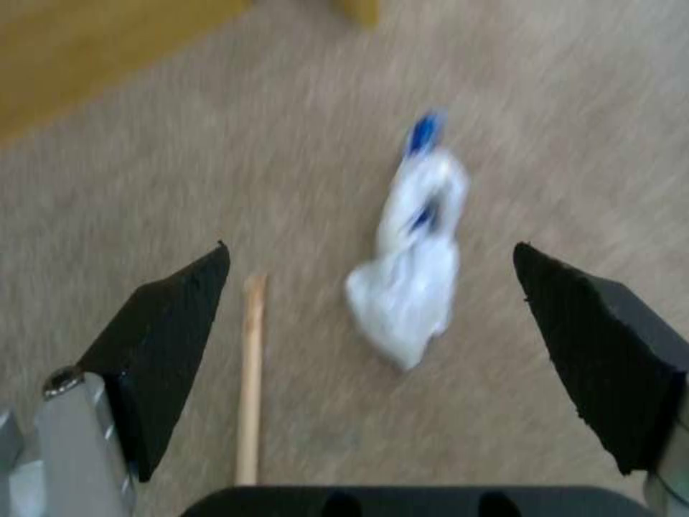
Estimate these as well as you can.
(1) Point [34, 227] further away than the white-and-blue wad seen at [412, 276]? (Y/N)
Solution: Y
